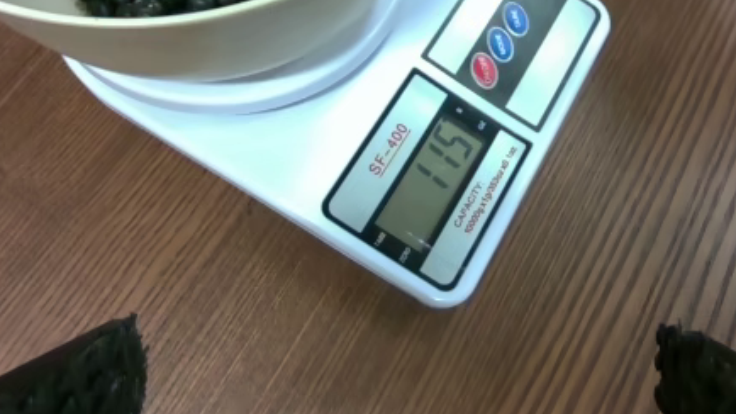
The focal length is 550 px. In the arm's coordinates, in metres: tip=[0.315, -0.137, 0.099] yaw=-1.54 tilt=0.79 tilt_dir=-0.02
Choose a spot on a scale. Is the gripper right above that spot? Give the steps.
Scale: pixel (387, 138)
Where the gripper would land: (394, 353)
Gap right in the image ≈ -0.005 m
Gap up in the image ≈ 0.077 m
Image right, in the arm's axes = (cos(yaw), sin(yaw)) = (cos(-1.54), sin(-1.54)) = (0.031, -1.000)
Image up, in the arm's axes = (-sin(yaw), cos(yaw)) = (1.000, 0.031)
Move = gap right * image right + gap up * image up = -0.005 * (0.031, -1.000) + 0.077 * (1.000, 0.031) = (0.077, 0.007) m
New position = tip + move = (0.315, -0.137) + (0.077, 0.007) = (0.392, -0.130) m
Length of the move = sqrt(0.077^2 + 0.007^2) = 0.077 m
Lined up (within 0.02 m)? 0.077 >= 0.02, so no
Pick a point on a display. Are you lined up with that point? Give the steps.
Display: pixel (414, 211)
Where the gripper would land: (394, 353)
Gap right in the image ≈ 0.007 m
Gap up in the image ≈ 0.050 m
Image right, in the arm's axes = (cos(yaw), sin(yaw)) = (cos(-1.54), sin(-1.54)) = (0.031, -1.000)
Image up, in the arm's axes = (-sin(yaw), cos(yaw)) = (1.000, 0.031)
Move = gap right * image right + gap up * image up = 0.007 * (0.031, -1.000) + 0.050 * (1.000, 0.031) = (0.050, -0.005) m
New position = tip + move = (0.315, -0.137) + (0.050, -0.005) = (0.365, -0.142) m
Length of the move = sqrt(0.050^2 + (-0.005)^2) = 0.050 m
Lined up (within 0.02 m)? 0.050 >= 0.02, so no
